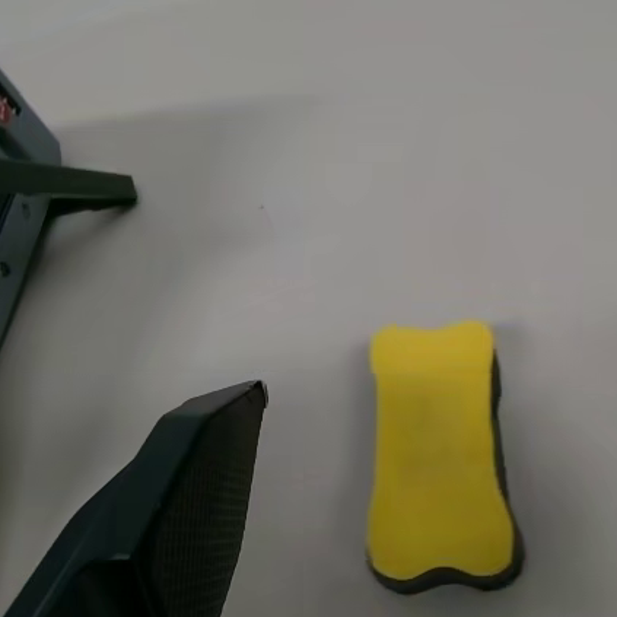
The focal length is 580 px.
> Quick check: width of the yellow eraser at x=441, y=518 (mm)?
Around 33 mm, I'd say.
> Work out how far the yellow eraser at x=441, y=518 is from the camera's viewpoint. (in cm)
Maybe 14.0 cm.
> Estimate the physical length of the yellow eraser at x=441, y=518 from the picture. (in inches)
About 2.7 in, I think.
